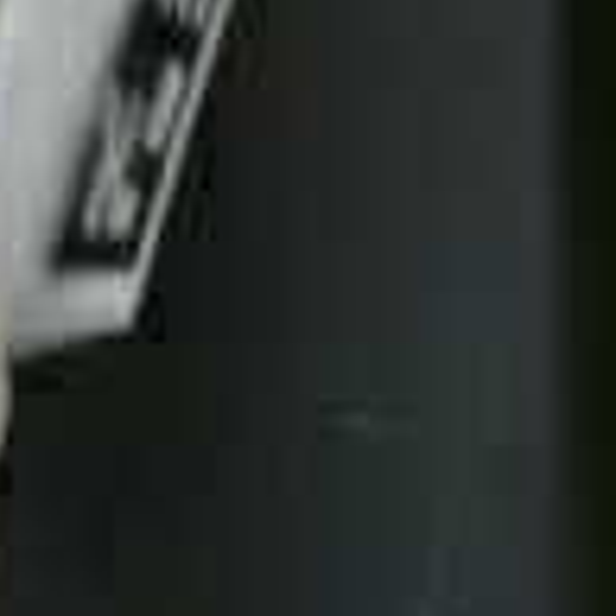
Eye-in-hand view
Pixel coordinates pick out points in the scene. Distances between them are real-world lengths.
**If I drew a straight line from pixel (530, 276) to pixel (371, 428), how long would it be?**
2.0 cm.

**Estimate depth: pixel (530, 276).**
11.7 cm.

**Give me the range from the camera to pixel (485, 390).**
11.8 cm.

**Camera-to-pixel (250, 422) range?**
11.5 cm.

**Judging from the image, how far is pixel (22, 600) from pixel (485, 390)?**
5.5 cm.

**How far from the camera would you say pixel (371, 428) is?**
11.7 cm.

